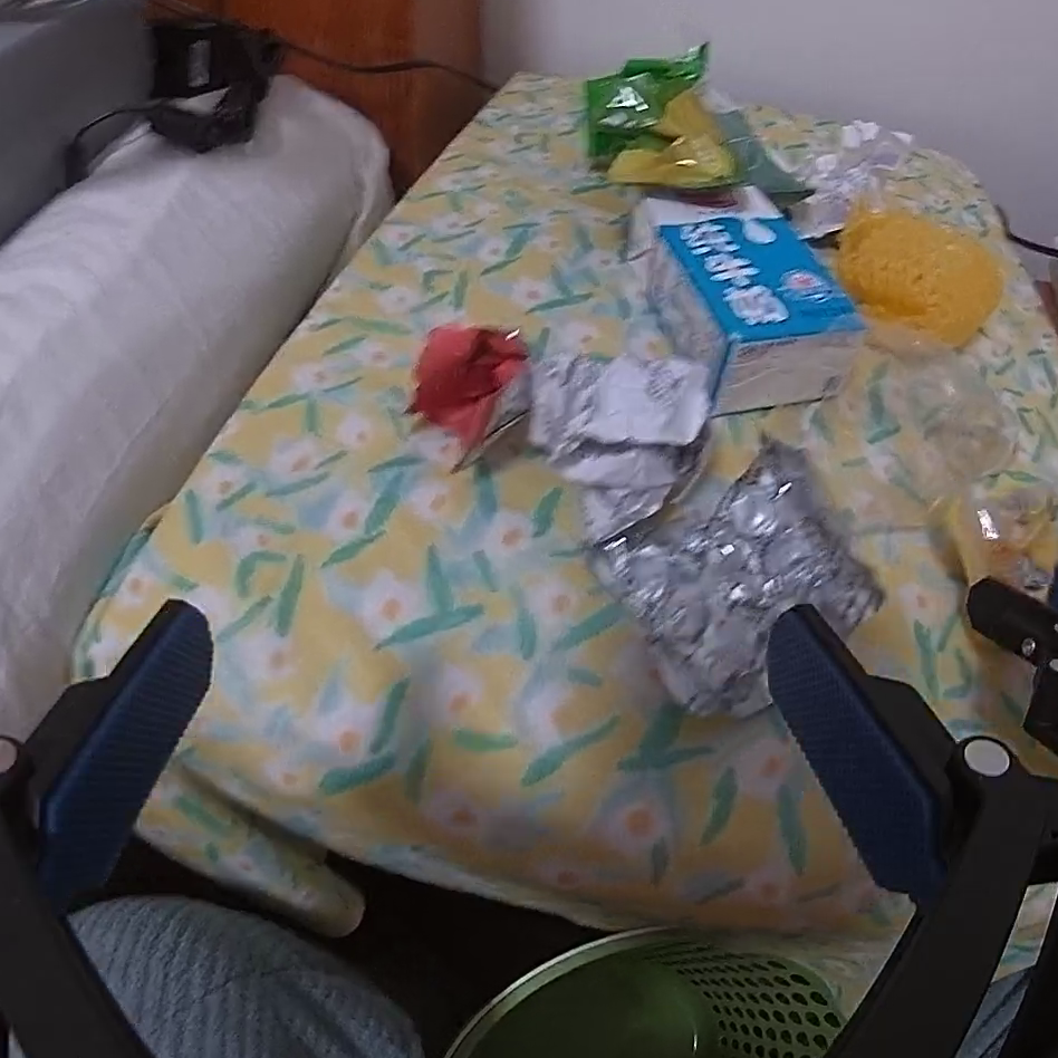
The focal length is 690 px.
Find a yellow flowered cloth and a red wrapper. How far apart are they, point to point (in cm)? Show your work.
Yellow flowered cloth: pixel (390, 596), depth: about 20.8 cm
Red wrapper: pixel (468, 384), depth: about 22.6 cm
Offset across the image: about 7.1 cm
Depth offset = 22.6 - 20.8 = 1.8 cm
Straight-line distance = sqrt(offset across the image^2 + depth offset^2) = sqrt(7.1^2 + 1.8^2) = 7.3 cm
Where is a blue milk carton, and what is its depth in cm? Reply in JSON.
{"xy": [758, 306], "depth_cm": 23.9}
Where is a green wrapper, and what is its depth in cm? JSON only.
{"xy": [646, 94], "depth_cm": 33.2}
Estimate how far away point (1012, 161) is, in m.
0.44
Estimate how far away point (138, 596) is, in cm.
20.3
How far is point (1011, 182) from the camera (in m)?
0.45
